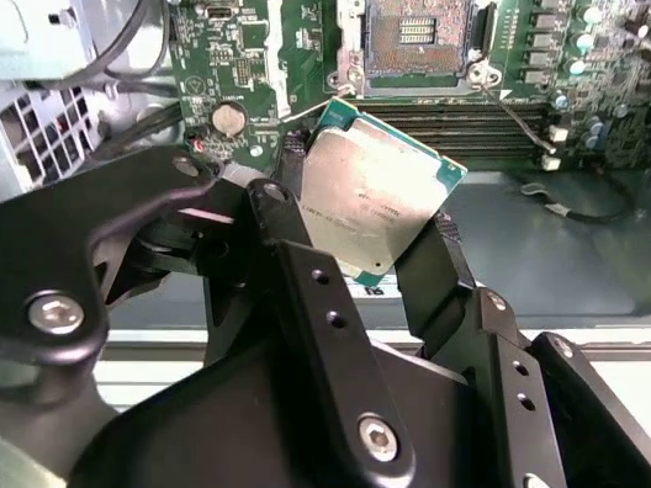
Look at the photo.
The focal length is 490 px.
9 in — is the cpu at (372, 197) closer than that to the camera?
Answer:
Yes
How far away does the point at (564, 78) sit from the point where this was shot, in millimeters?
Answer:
283 mm
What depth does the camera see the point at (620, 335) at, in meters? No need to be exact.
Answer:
0.20 m
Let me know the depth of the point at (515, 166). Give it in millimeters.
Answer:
319 mm
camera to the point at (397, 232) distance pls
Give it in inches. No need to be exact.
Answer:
6 in
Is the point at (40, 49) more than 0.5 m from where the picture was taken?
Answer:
No
